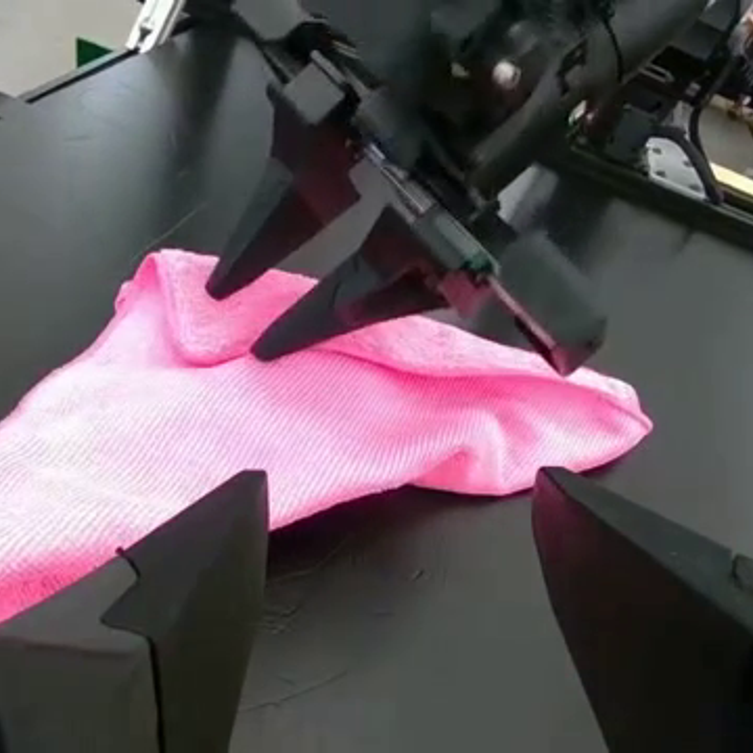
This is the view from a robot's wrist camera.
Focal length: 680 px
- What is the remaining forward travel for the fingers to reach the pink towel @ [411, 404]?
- 14 centimeters
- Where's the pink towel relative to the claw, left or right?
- right
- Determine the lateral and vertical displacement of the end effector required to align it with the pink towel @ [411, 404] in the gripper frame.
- right: 2 centimeters, down: 4 centimeters
